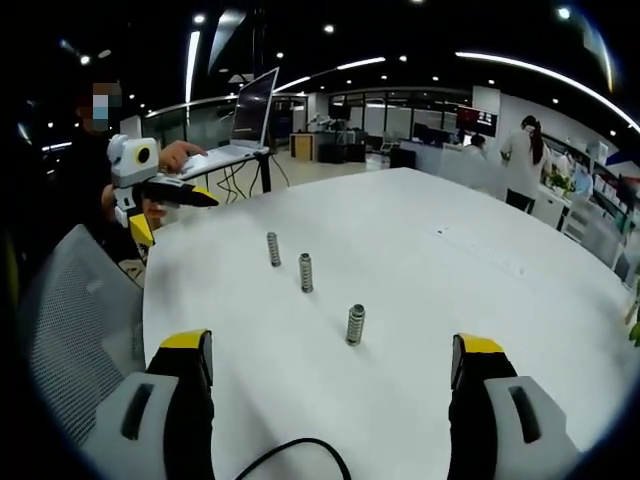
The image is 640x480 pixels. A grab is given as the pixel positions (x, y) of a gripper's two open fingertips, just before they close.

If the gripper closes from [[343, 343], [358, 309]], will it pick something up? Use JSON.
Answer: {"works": true}

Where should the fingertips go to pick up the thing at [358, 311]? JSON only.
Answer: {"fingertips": [[342, 335], [366, 319]]}

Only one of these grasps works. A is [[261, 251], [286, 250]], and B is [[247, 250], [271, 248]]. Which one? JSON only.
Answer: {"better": "A", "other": "finger_hits_object"}

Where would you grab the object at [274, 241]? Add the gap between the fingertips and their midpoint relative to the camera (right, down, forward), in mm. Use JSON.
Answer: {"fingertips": [[260, 252], [287, 249]], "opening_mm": 43, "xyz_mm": [-86, 10, 329]}

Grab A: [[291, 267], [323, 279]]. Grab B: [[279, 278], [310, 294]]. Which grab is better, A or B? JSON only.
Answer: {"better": "A", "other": "misses"}

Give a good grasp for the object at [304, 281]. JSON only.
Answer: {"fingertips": [[291, 267], [323, 280]]}

